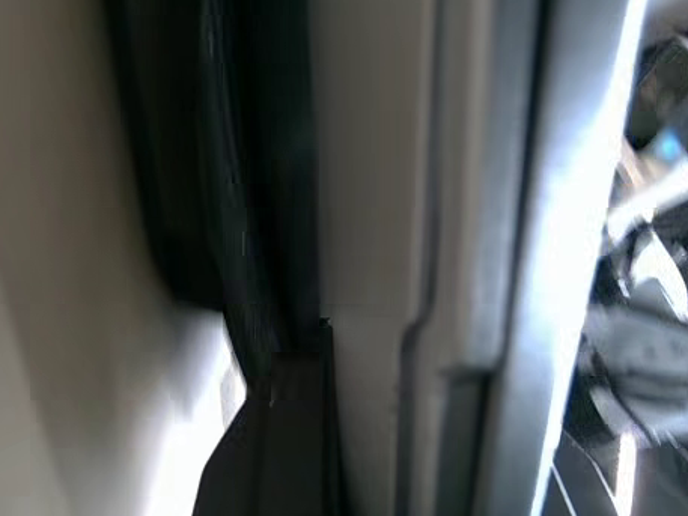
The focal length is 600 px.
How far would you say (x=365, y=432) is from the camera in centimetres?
6.1

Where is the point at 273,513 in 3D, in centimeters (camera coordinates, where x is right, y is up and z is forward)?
(-0.7, -2.6, 5.9)

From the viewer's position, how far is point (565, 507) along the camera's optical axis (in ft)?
0.205

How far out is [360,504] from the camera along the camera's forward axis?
0.063 metres

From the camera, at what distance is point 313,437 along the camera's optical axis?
6.6cm

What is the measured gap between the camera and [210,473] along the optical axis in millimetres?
64

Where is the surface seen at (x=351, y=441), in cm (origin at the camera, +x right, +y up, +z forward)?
(0.1, -2.0, 6.5)

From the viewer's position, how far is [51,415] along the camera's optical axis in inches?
3.57

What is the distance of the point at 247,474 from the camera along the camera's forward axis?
0.063 m

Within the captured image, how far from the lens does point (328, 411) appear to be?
0.071 m

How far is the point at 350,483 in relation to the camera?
0.066 meters

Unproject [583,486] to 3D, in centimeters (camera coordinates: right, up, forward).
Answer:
(2.7, -2.6, 6.6)
